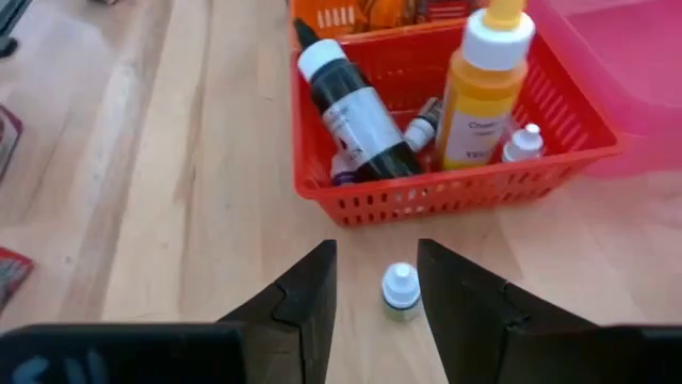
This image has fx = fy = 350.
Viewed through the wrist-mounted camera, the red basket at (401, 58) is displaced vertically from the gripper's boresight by 6cm up.
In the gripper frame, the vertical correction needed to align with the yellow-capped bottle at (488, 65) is 6cm up.
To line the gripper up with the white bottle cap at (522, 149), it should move 8cm right and 2cm up.
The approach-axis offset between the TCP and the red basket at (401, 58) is 14cm.
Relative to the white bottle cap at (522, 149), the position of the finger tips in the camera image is lower.
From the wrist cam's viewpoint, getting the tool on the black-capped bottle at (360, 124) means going up.
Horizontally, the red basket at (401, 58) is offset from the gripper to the right.
